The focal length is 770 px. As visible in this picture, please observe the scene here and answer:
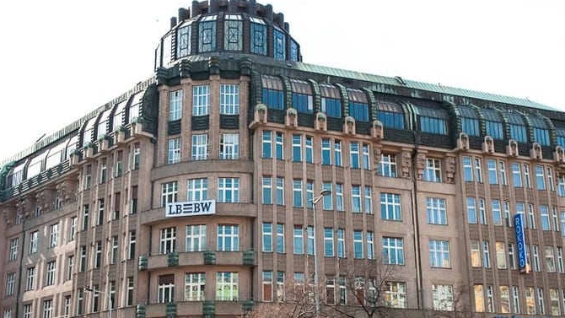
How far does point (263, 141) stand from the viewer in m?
61.5

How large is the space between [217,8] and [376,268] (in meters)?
33.3

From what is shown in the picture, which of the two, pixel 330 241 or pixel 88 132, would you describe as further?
pixel 88 132

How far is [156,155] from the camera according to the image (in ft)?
208

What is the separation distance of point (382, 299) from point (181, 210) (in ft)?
54.6

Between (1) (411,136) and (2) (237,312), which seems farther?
(1) (411,136)

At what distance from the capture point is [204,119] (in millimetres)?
62293

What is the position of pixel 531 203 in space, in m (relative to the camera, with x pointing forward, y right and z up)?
(70.15, 22.45, -4.03)

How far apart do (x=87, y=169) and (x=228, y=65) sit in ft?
58.1

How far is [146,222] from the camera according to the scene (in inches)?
2385

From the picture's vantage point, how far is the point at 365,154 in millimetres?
65110

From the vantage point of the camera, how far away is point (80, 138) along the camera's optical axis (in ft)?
244

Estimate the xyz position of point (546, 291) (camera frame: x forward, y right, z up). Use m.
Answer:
(67.45, 22.87, -11.46)

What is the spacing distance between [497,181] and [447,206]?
17.7ft

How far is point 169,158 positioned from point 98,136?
1161 cm

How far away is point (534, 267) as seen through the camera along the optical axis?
67916 millimetres

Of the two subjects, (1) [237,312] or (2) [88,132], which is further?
(2) [88,132]

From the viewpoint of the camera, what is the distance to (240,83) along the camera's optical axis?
63.5 meters

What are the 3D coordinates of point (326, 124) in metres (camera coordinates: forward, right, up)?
(63.31, 3.62, 2.84)

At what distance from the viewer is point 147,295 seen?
196ft

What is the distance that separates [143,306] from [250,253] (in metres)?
9.01
